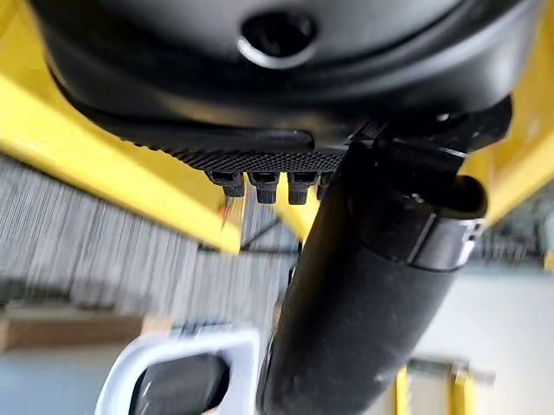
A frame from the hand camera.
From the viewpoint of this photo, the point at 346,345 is 6.4 centimetres away.
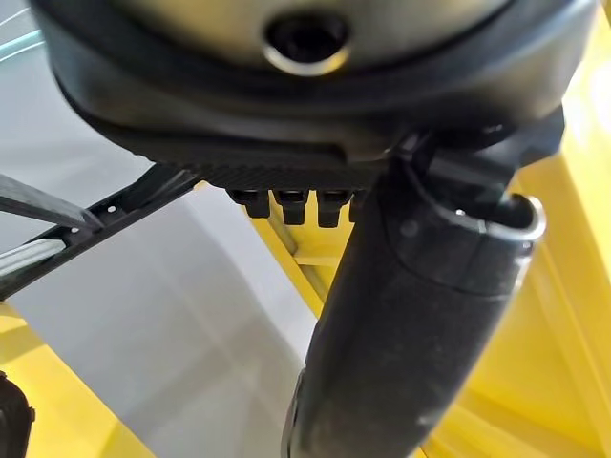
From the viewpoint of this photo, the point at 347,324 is 6.9 centimetres away.
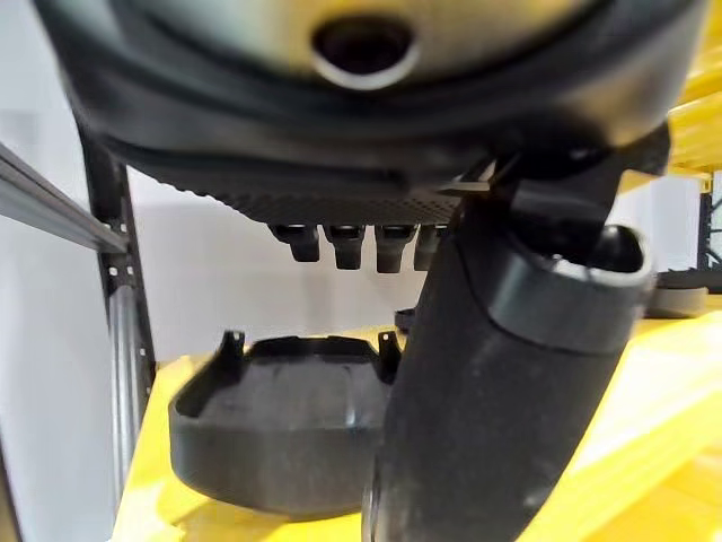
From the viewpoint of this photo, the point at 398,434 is 7.8 centimetres away.
